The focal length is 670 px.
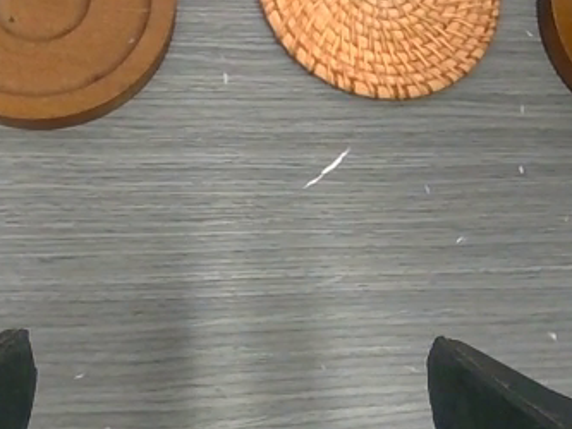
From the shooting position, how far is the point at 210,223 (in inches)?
10.39

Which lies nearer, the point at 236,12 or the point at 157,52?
the point at 157,52

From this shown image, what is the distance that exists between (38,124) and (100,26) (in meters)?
0.047

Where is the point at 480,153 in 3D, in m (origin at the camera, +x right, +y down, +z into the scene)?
(0.081, -0.025, 0.291)

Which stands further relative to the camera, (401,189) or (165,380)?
(401,189)

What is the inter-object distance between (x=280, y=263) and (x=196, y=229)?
0.036 metres

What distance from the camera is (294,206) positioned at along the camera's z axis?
27.2 cm

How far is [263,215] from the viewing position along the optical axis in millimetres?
269

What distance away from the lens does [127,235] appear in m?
0.257

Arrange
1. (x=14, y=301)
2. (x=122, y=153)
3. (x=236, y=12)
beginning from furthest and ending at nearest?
(x=236, y=12) → (x=122, y=153) → (x=14, y=301)

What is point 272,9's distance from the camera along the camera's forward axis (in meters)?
0.287

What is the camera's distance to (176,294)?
10.02 inches

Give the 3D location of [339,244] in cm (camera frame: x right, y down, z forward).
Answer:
(2.1, 1.2, 27.1)

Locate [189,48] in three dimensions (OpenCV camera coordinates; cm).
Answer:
(-4.0, -6.8, 28.1)

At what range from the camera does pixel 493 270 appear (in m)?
0.279

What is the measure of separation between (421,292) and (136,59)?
0.477 ft

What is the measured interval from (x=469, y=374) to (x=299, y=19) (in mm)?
199

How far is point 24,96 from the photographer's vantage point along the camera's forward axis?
253 millimetres

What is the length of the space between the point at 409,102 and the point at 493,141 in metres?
0.040

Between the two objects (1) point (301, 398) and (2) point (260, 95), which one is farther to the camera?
(2) point (260, 95)

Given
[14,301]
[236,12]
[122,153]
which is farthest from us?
[236,12]

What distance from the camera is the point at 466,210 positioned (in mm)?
284

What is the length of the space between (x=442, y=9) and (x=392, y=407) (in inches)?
6.65
